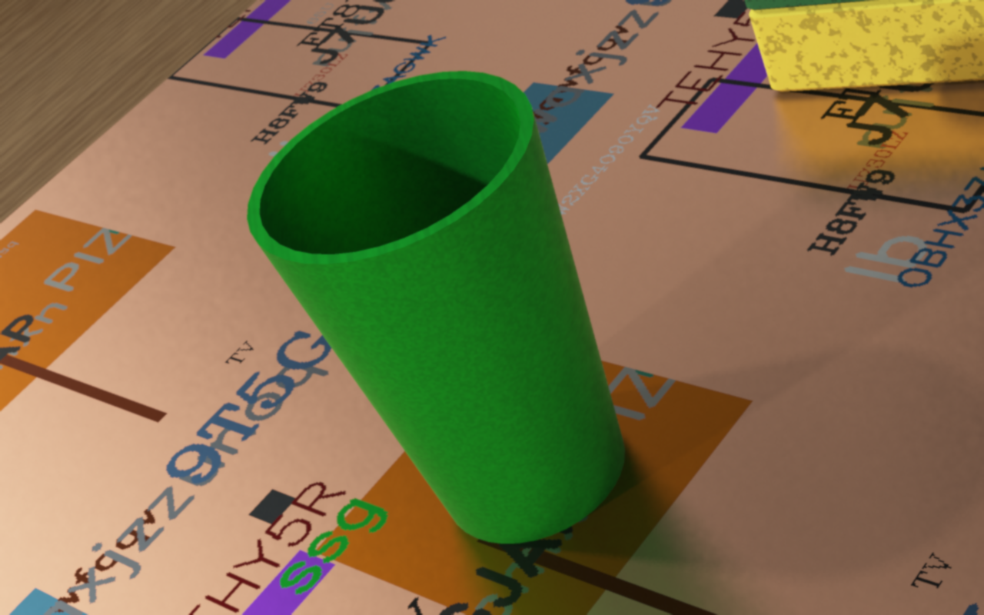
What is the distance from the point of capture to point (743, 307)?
47.0 centimetres

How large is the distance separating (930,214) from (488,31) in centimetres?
20.7

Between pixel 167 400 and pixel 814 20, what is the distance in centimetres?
21.5

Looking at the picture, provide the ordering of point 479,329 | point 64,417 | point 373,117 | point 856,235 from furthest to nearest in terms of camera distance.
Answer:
point 64,417 → point 856,235 → point 373,117 → point 479,329

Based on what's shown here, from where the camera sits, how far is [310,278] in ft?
1.240

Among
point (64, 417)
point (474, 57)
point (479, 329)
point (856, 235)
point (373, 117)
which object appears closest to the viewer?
point (479, 329)

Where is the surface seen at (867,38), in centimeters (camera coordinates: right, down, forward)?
(10.6, -7.6, 51.1)

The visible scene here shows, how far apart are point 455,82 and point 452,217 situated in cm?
5.4

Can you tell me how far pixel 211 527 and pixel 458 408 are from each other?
0.356ft

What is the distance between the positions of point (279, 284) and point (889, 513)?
223mm

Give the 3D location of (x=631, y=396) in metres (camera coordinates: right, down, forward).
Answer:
(0.035, 0.022, 0.459)

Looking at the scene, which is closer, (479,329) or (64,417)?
(479,329)

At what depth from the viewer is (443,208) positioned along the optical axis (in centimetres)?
43.3

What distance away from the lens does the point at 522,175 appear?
1.237 ft

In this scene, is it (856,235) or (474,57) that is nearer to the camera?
(856,235)

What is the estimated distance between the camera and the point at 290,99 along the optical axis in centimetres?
64.1

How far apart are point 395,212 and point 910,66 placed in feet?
0.553

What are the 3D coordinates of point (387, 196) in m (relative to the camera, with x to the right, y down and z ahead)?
(-0.025, -0.026, 0.429)

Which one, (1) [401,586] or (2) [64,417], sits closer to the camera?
(1) [401,586]

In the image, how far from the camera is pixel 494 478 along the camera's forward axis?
1.365ft

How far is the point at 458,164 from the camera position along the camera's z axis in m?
0.425

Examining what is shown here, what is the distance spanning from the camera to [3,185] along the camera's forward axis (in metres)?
2.574

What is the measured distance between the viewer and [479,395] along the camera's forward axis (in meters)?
0.397
